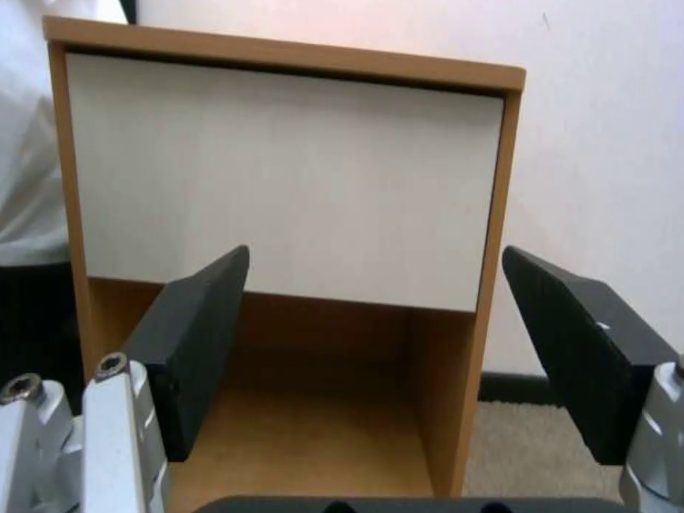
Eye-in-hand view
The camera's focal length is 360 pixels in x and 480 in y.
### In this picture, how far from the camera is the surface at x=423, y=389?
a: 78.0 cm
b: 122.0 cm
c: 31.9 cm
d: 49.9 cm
d

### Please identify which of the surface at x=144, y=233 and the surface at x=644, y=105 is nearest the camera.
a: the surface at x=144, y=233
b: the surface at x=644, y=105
a

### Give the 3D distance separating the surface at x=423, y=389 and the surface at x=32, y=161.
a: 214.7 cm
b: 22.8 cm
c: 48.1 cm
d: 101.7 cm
c

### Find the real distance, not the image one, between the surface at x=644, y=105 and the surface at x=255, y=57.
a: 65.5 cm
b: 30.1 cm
a

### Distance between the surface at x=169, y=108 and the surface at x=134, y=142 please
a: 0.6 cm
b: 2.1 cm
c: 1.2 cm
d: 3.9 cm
d

